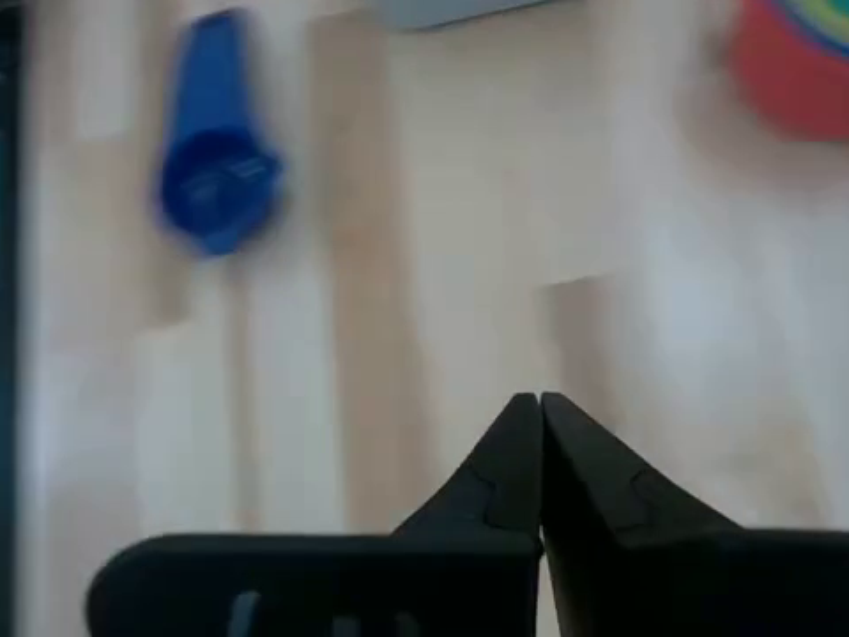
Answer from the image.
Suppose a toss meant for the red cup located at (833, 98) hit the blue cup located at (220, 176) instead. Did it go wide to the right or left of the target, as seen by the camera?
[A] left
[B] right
[A]
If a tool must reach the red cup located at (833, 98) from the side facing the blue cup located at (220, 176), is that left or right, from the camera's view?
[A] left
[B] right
[A]
